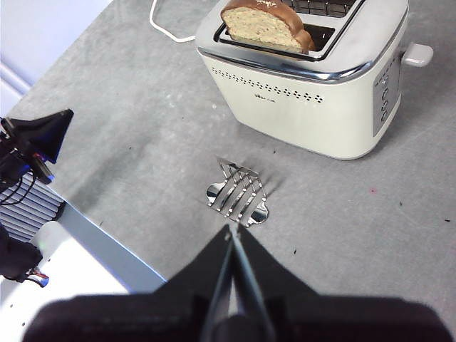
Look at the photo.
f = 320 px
[request] What forward distance along the tool axis separates the fingertips from the rack at <237, 192>?
(A) 59.1 centimetres
(B) 35.1 centimetres
(C) 12.4 centimetres
(D) 20.9 centimetres
[reply] B
[request] teleop check: sideways distance from claw to the rack at <237, 192>?
[reply] right 0.6 centimetres
